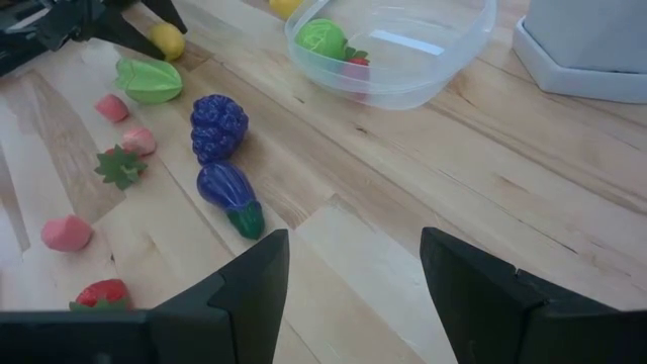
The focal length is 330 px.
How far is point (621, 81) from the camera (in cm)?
23.3
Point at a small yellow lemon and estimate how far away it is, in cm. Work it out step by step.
Position in the image: (167, 42)
Edges: (157, 48), (179, 31)
Span in the image = √((179 − 157)² + (48 − 31)²) = 28 px
True span ≈ 3.2 cm
Depth = focal length × true span / span in the image = 330 × 3.2 / 28 = 37.7 cm
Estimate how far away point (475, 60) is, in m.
0.305
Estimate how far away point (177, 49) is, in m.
0.394
